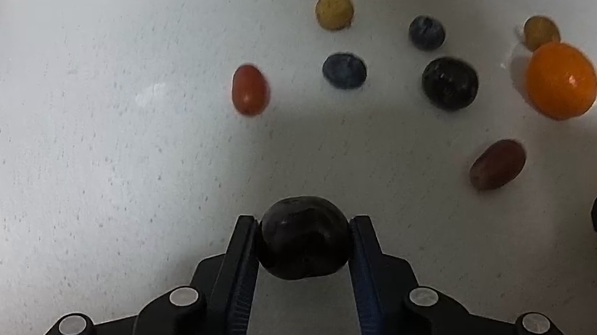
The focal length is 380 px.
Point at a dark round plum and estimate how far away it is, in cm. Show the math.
Location: (304, 245)
Endpoints: (258, 241), (352, 233)
Span in pixels = √((352 − 258)² + (241 − 233)²) = 94 px
Actual span ≈ 2.8 cm
Distance = focal length × actual span / span in pixels = 380 × 2.8 / 94 = 11.3 cm
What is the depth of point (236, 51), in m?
0.213
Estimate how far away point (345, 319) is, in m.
0.126
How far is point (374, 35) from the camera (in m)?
0.222
